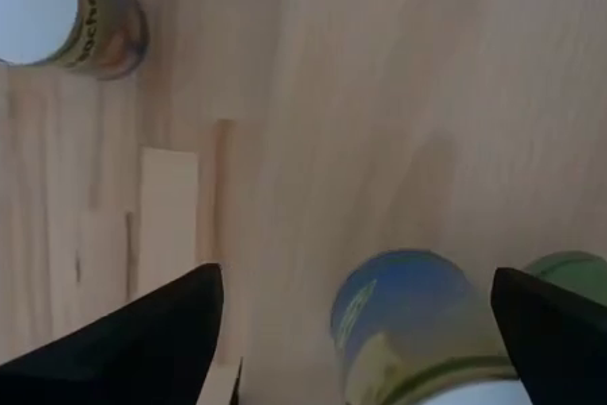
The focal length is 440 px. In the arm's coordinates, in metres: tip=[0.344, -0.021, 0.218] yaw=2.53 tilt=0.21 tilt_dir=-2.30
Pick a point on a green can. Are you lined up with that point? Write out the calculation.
Green can: at (582, 278)
Where the gripper would land: (347, 231)
Gap right in the image: about 0.093 m
Gap up in the image: about -0.016 m
Image right, in the arm's axes = (cos(yaw), sin(yaw)) = (cos(2.53), sin(2.53)) = (-0.819, 0.574)
Image up, in the arm's axes = (-sin(yaw), cos(yaw)) = (-0.574, -0.819)
Move = gap right * image right + gap up * image up = 0.093 * (-0.819, 0.574) + (-0.016) * (-0.574, -0.819) = (-0.067, 0.066) m
Goal = tip + move = (0.344, -0.021) + (-0.067, 0.066) = (0.277, 0.045) m
Length of the move = sqrt((-0.067)^2 + 0.066^2) = 0.094 m
Lined up (within 0.02 m)? 0.094 >= 0.02, so no
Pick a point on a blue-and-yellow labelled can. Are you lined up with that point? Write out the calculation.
Blue-and-yellow labelled can: at (413, 346)
Where the gripper would land: (347, 231)
Gap right in the image: about 0.015 m
Gap up in the image: about -0.023 m
Image right, in the arm's axes = (cos(yaw), sin(yaw)) = (cos(2.53), sin(2.53)) = (-0.819, 0.574)
Image up, in the arm's axes = (-sin(yaw), cos(yaw)) = (-0.574, -0.819)
Move = gap right * image right + gap up * image up = 0.015 * (-0.819, 0.574) + (-0.023) * (-0.574, -0.819) = (0.001, 0.027) m
Goal = tip + move = (0.344, -0.021) + (0.001, 0.027) = (0.345, 0.006) m
Length of the move = sqrt(0.001^2 + 0.027^2) = 0.027 m
Lined up (within 0.02 m)? 0.027 >= 0.02, so no
